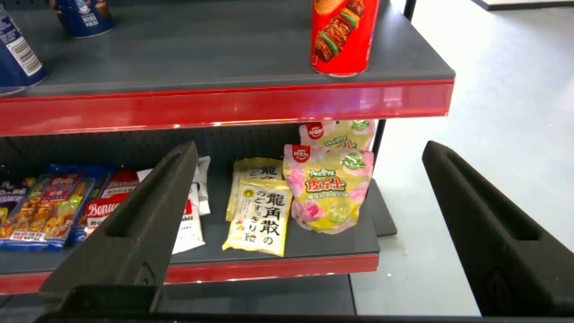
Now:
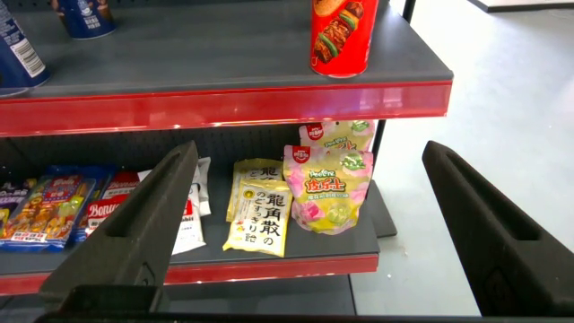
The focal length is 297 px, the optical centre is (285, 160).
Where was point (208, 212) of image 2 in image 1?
[208, 211]
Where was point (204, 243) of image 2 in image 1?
[203, 242]
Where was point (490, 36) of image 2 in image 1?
[490, 34]
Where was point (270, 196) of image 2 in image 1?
[270, 196]
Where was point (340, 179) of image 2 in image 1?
[340, 179]
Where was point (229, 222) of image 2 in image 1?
[228, 222]
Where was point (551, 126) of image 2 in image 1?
[551, 125]
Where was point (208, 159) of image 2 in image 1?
[208, 158]
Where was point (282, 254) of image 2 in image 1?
[281, 253]
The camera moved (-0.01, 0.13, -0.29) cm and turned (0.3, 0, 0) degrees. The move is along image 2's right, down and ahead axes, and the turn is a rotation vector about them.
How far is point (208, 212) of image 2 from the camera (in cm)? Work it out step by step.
In image 1: (208, 211)
Lens distortion: small
With the camera's turn undone = (208, 211) rotated by (-0.3, 0, 0) degrees = (208, 213)
Shift in y = 213 - 212 = 1 px, too small to triangulate
Depth ≈ 69.4 cm
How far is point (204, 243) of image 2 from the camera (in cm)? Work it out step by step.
In image 1: (203, 242)
Lens distortion: small
With the camera's turn undone = (203, 242) rotated by (-0.3, 0, 0) degrees = (203, 244)
Shift in x = 203 - 204 = -1 px, too small to triangulate
Depth ≈ 64.9 cm
